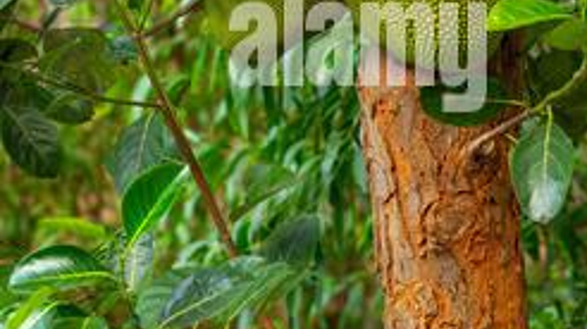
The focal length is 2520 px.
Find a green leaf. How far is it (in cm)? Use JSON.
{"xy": [227, 292], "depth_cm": 306.2}
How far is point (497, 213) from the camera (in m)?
3.117
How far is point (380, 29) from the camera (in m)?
3.041
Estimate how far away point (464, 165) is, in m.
3.089
